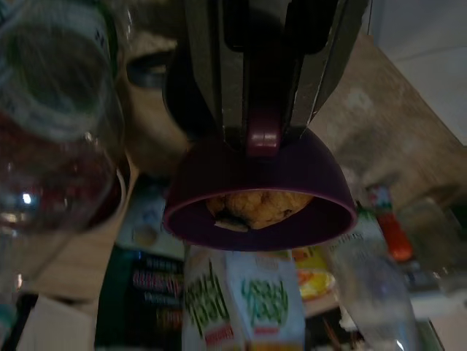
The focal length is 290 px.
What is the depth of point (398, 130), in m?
0.311
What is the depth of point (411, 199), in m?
0.426
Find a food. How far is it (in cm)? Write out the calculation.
Pixel: (242, 211)
Endpoints: (214, 215), (308, 202)
Apparent span = sqrt((308 - 214)**2 + (215 - 202)**2) = 95 px
Real span ~ 5.3 cm
Depth = focal length * real span / apparent span = 290 * 5.3 / 95 = 16.2 cm
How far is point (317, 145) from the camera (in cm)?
11.9
